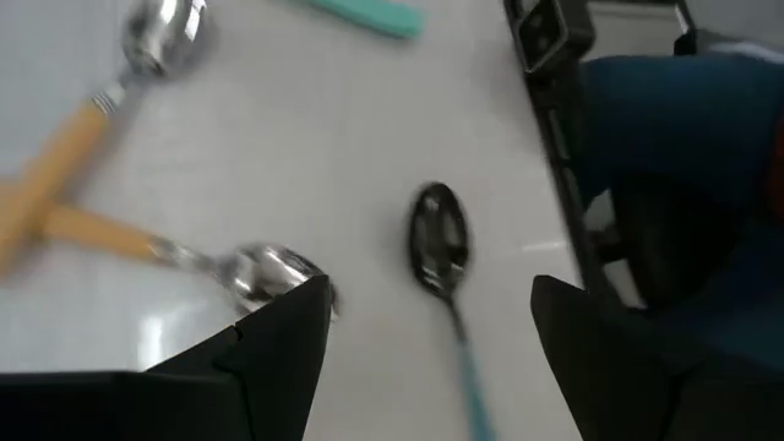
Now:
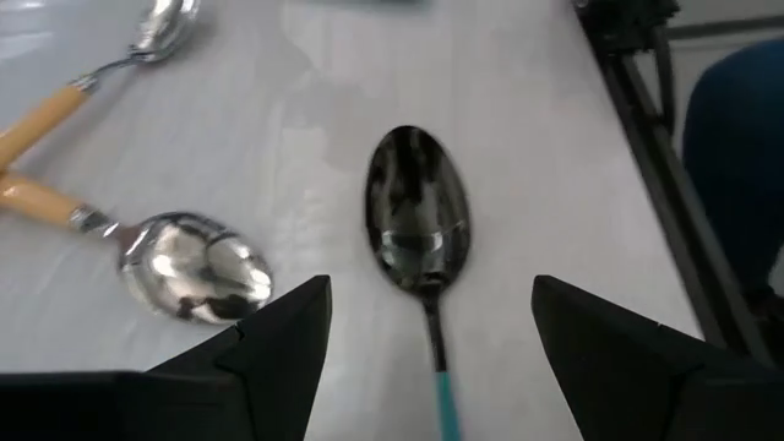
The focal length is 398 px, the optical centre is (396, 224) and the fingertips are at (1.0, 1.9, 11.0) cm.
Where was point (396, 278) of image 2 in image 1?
[428, 284]
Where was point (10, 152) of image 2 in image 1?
[52, 181]
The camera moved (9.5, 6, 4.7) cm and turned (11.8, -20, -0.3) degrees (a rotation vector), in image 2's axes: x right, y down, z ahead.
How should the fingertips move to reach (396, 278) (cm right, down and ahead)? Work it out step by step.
Match in image 1: (428, 284)
Lens distortion: small
Corrected for the turn = (428, 284) rotated by (-11.8, 20, 0.3) degrees = (585, 384)
Disparity in x = 585 - 396 = 189 px
Pixels from centre = 585 - 396 = 189 px
Depth = (focal length × move right - pixels from centre × move ahead) / disparity = (398 × 9.5 - 189 × 4.7) / 189 = (3781 - 888.3) / 189 = 2892.7 / 189 = 15.3 cm
Right of the camera = (x - centre x) × depth / focal length = (396 - 396) × 15.3 / 398 = 0.0 cm
Down from the camera = (y - centre y) × depth / focal length = (278 - 224) × 15.3 / 398 = 2.1 cm
Offset = (right, down, depth) - fingertips = (0.0, 2.1, 15.3) - (1.0, 1.9, 11.0) = (-1.0, 0.2, 4.3) cm
If I closed now, would that point be between the fingertips? no
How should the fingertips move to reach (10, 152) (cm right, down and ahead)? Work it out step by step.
Match in image 1: (52, 181)
Lens distortion: small
Corrected for the turn = (52, 181) rotated by (-11.8, 20, 0.3) degrees = (245, 263)
Disparity in x = 245 - 10 = 235 px
Pixels from centre = 245 - 396 = -151 px
Depth = (focal length × move right - pixels from centre × move ahead) / disparity = (398 × 9.5 - (-151) × 4.7) / 235 = (3781 - (-709.7)) / 235 = 4490.7 / 235 = 19.1 cm
Right of the camera ≈ -18.7 cm
Down from the camera ≈ -3.5 cm
Offset = (right, down, depth) - fingertips = (-18.7, -3.5, 19.1) - (1.0, 1.9, 11.0) = (-19.7, -5.4, 8.1) cm
If I closed now, would that point be between the fingertips? no
